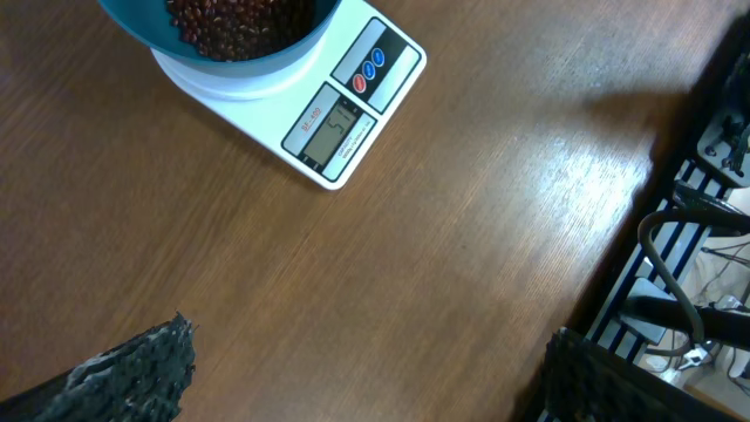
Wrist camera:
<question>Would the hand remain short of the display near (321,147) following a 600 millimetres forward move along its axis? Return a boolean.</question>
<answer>False</answer>
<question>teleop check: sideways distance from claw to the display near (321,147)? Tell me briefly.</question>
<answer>For the display near (321,147): 45 millimetres to the left.</answer>
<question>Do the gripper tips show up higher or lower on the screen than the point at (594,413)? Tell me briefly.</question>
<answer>In the photo, the gripper tips appear higher than the point at (594,413).</answer>
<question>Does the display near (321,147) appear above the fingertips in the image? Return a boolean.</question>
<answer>True.</answer>
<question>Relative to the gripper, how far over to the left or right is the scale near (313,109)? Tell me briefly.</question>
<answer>Probably 52 millimetres to the left.</answer>
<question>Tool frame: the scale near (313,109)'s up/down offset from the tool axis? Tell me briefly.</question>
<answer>Looks like 9 millimetres up.</answer>
